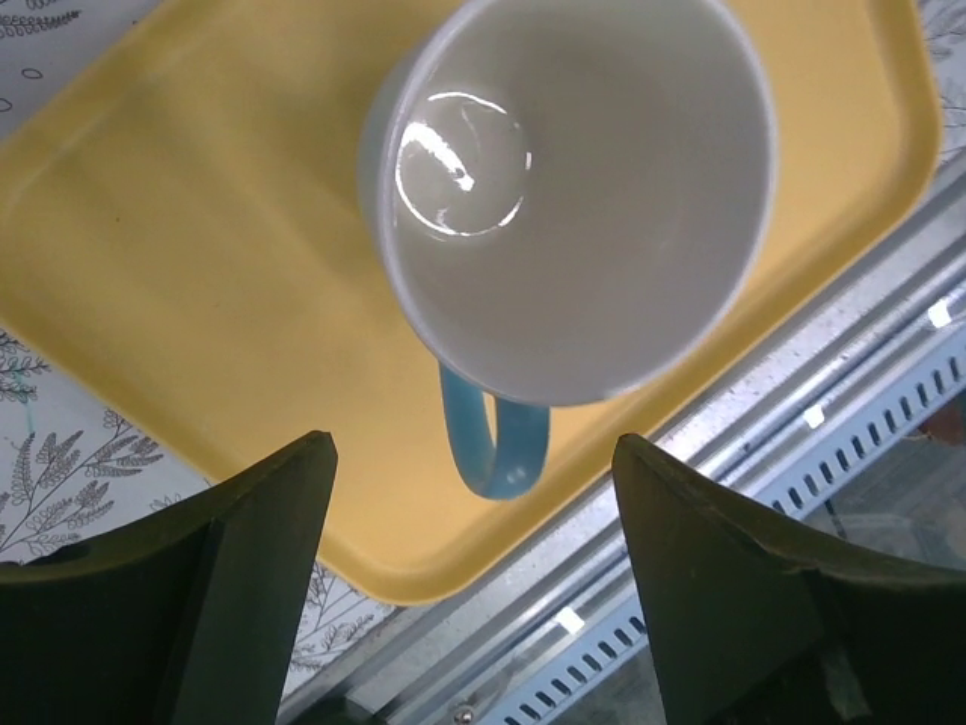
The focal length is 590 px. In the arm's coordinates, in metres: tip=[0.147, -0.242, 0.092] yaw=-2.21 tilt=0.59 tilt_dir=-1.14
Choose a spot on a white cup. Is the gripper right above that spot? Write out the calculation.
White cup: pixel (568, 157)
Where the gripper would land: (472, 444)
Gap right in the picture ≈ 0.044 m
Gap up in the picture ≈ 0.068 m
Picture right, in the arm's axes = (cos(yaw), sin(yaw)) = (cos(-2.21), sin(-2.21)) = (-0.597, -0.803)
Picture up, in the arm's axes = (-sin(yaw), cos(yaw)) = (0.803, -0.597)
Move = gap right × picture right + gap up × picture up = 0.044 × (-0.597, -0.803) + 0.068 × (0.803, -0.597) = (0.028, -0.076) m
New position = tip + move = (0.147, -0.242) + (0.028, -0.076) = (0.175, -0.318) m
Distance to move = √(0.028² + (-0.076)²) = 0.081 m
Lined up (within 0.02 m)? 0.081 ≥ 0.02, so no
